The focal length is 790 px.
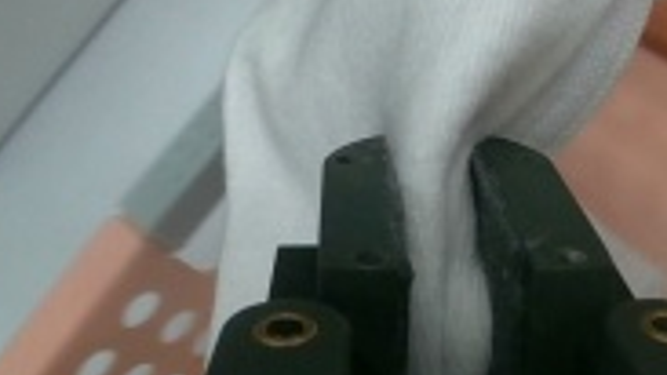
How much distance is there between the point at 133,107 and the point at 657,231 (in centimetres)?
17.2

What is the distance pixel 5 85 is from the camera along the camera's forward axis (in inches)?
10.34

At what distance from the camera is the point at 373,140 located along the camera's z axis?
0.106 meters

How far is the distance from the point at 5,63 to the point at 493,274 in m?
0.214

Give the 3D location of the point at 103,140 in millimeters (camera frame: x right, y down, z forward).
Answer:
(-77, -16, 270)

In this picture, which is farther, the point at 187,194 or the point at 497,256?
the point at 187,194

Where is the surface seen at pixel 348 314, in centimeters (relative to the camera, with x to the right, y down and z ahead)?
(0.2, 1.2, 7.7)

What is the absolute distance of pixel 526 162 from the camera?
0.320 ft

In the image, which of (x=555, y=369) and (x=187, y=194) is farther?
(x=187, y=194)

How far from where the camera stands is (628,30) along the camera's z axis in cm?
11.1

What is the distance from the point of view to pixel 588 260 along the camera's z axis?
7.6 centimetres

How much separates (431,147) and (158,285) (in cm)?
9.3

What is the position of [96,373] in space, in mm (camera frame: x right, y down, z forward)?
(-50, 39, 170)

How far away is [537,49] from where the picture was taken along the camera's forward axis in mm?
100

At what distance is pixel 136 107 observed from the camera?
10.68 inches

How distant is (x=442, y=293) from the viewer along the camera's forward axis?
0.307 feet

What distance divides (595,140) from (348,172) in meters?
0.150

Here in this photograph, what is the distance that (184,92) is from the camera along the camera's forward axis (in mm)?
269

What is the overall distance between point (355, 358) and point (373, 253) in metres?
0.011
